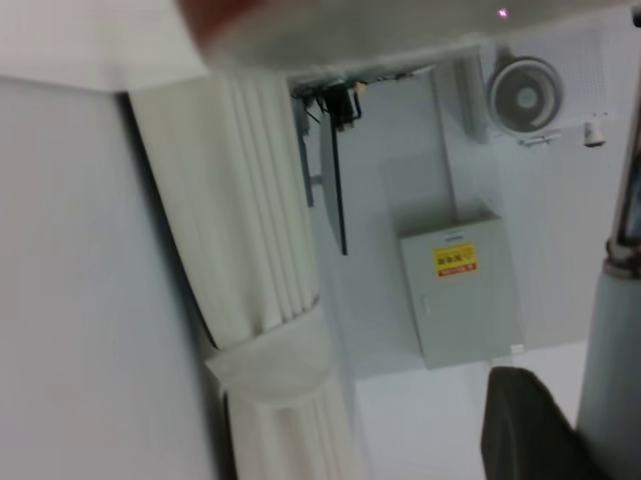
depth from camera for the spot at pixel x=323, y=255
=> 299 cm
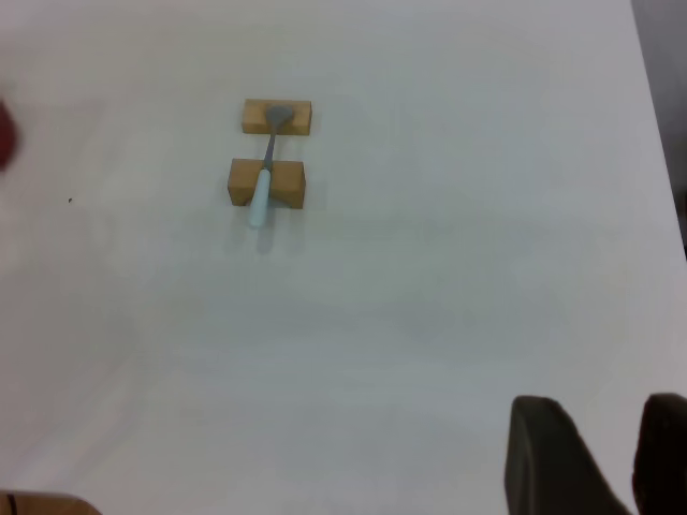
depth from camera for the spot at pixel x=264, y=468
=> 45 cm
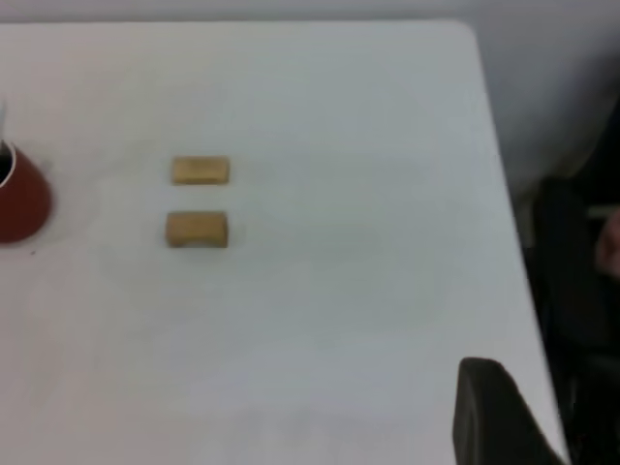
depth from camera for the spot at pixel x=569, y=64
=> 86 cm
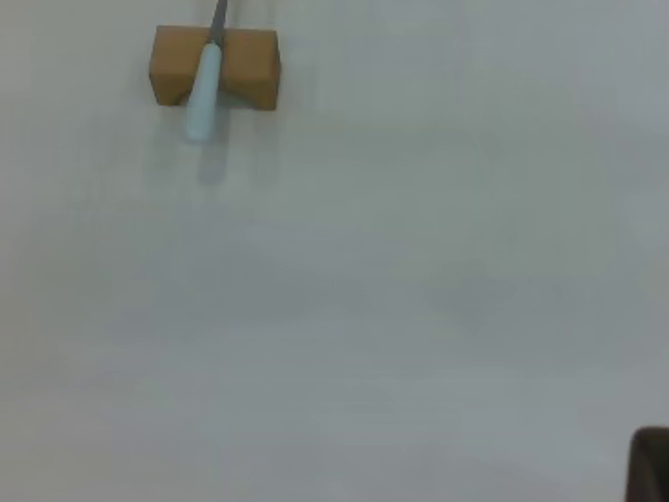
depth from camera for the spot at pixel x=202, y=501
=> 47 cm
